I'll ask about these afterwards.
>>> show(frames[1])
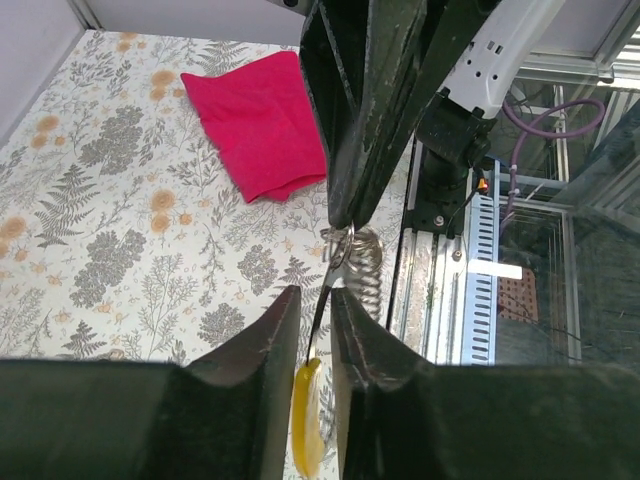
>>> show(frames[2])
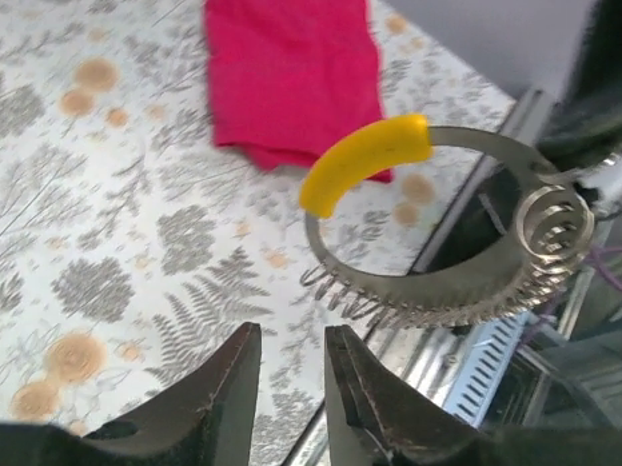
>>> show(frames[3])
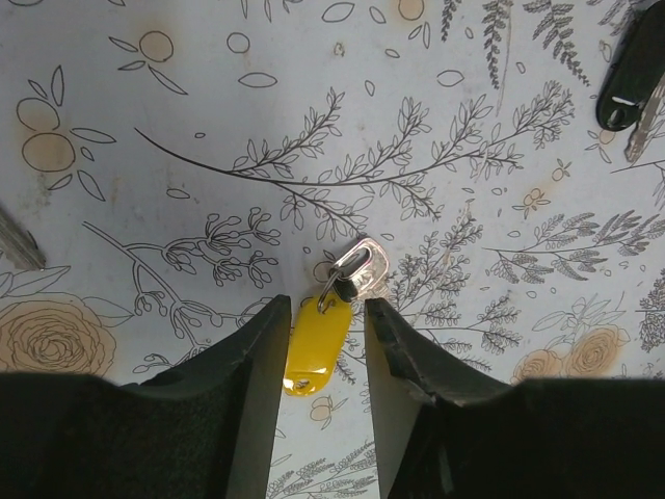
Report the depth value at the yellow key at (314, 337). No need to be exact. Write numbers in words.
One hundred fifty-eight millimetres.

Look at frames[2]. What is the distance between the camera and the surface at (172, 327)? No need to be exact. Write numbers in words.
Four hundred twenty-eight millimetres.

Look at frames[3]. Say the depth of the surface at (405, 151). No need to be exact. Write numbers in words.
One hundred forty-five millimetres.

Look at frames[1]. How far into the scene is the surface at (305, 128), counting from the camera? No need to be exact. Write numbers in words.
Six hundred seventeen millimetres.

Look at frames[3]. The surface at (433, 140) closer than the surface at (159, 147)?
No.

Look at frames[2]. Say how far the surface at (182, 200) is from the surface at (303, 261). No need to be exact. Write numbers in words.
One hundred twenty-seven millimetres.

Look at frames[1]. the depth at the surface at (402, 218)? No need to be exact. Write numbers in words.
Five hundred sixty-five millimetres.

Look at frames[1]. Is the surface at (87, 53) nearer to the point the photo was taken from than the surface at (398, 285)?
No.

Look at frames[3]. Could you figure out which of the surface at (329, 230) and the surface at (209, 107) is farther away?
The surface at (329, 230).

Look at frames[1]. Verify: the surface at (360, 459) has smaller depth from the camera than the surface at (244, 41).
Yes.

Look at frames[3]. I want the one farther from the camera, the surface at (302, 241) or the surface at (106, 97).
The surface at (302, 241).

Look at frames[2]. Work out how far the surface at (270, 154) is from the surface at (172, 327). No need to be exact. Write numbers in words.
One hundred ninety-seven millimetres.

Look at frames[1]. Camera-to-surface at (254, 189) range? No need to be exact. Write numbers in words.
Five hundred seventy-seven millimetres.

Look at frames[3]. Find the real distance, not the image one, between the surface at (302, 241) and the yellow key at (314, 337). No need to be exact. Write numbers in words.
Thirty-nine millimetres.

